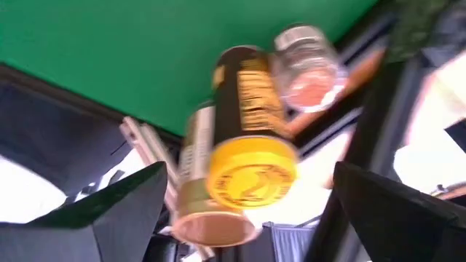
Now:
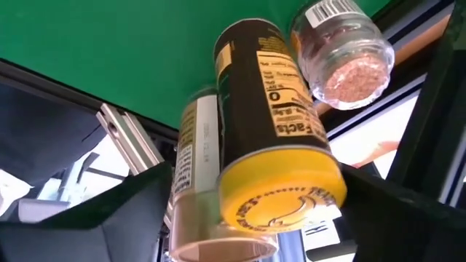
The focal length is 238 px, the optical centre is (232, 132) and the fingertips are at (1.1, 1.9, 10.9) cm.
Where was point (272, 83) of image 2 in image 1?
[246, 92]
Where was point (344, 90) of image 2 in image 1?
[303, 97]
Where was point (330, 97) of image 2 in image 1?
[294, 103]
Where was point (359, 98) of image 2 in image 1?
[314, 103]
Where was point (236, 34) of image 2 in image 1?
[227, 59]
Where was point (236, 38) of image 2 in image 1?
[227, 62]
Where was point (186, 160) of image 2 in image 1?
[188, 157]
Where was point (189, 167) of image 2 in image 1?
[190, 162]
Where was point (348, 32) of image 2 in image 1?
[305, 52]
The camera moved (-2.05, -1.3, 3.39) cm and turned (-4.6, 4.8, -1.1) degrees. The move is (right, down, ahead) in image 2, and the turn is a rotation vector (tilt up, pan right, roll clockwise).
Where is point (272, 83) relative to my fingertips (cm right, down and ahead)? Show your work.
Match in image 1: (246, 92)
Lens distortion: small
Without the rotation = (246, 92) rotated by (4.6, -4.8, 1.1) degrees = (227, 72)
Shift in x = 227 - 272 = -45 px
Pixels from centre = 227 - 232 = -5 px
Depth = (focal length × move right - pixels from centre × move ahead) / shift = (238 × (-2.05) - (-5) × 3.39) / (-45) = (-487.9 - (-16.95)) / (-45) = -470.95 / (-45) = 10.5 cm
Right of the camera = (x - centre x) × depth / focal length = (272 - 232) × 10.5 / 238 = 1.8 cm
Down from the camera = (y - centre y) × depth / focal length = (83 - 132) × 10.5 / 238 = -2.2 cm
Offset = (right, down, depth) - fingertips = (1.8, -2.2, 10.5) - (1.1, 1.9, 10.9) = (0.7, -4.1, -0.4) cm
Between the fingers? no
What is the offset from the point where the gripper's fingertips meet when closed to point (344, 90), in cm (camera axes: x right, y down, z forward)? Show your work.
Match in image 1: (303, 97)
Lens distortion: small
Without the rotation = (303, 97) rotated by (4.6, -4.8, 1.1) degrees = (283, 79)
Shift in x = 283 - 344 = -61 px
Pixels from centre = 283 - 232 = 51 px
Depth = (focal length × move right - pixels from centre × move ahead) / shift = (238 × (-2.05) - 51 × 3.39) / (-61) = (-487.9 - 172.89) / (-61) = -660.79 / (-61) = 10.8 cm
Right of the camera = (x - centre x) × depth / focal length = (344 - 232) × 10.8 / 238 = 5.1 cm
Down from the camera = (y - centre y) × depth / focal length = (90 - 132) × 10.8 / 238 = -1.9 cm
Offset = (right, down, depth) - fingertips = (5.1, -1.9, 10.8) - (1.1, 1.9, 10.9) = (4.0, -3.8, -0.1) cm
Between the fingers? no
